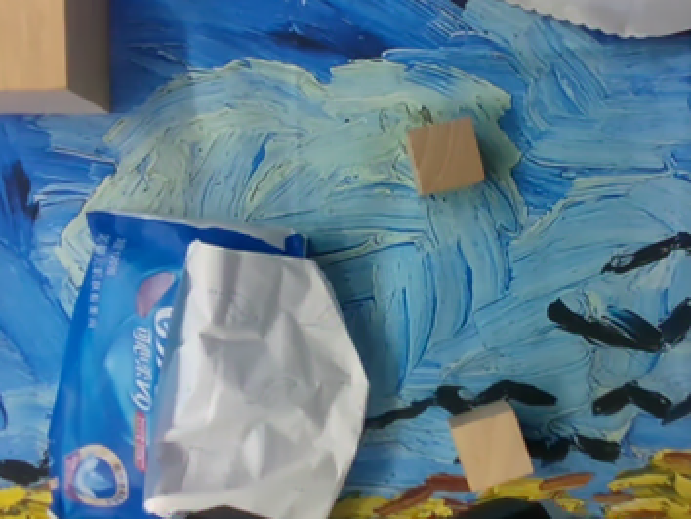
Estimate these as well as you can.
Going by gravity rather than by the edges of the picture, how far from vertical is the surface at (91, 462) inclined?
Approximately 75 degrees
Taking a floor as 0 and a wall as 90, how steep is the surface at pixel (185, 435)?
Approximately 18 degrees
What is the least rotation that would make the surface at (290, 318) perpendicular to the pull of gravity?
Approximately 29 degrees
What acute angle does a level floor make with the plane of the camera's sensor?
Approximately 1 degree
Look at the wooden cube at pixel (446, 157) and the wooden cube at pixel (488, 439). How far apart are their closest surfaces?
Approximately 10.0 centimetres
